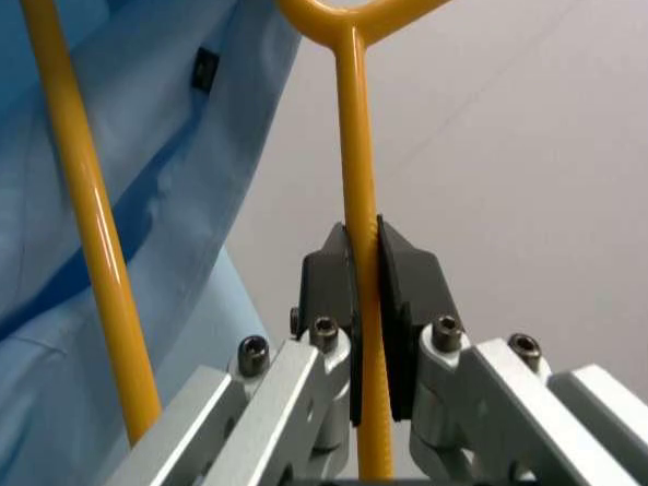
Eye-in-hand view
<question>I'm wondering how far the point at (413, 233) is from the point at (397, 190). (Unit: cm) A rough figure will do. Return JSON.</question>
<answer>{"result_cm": 7}</answer>
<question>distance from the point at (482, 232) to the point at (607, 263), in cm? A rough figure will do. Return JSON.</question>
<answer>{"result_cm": 22}</answer>
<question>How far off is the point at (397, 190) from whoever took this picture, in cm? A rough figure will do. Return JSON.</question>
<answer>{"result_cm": 70}</answer>
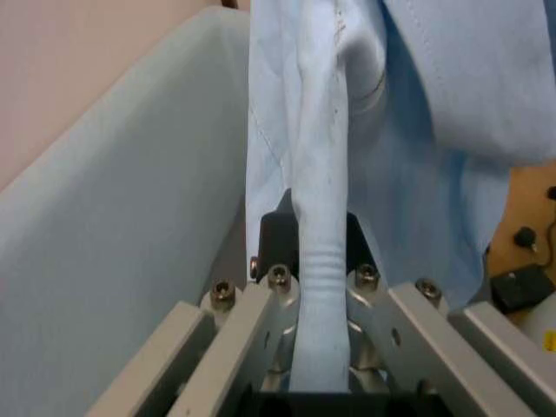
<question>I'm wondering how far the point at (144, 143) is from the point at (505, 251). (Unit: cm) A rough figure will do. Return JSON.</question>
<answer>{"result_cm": 110}</answer>
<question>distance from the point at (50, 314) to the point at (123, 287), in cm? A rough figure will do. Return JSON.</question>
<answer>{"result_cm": 12}</answer>
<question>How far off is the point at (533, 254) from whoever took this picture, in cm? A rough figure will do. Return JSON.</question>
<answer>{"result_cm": 90}</answer>
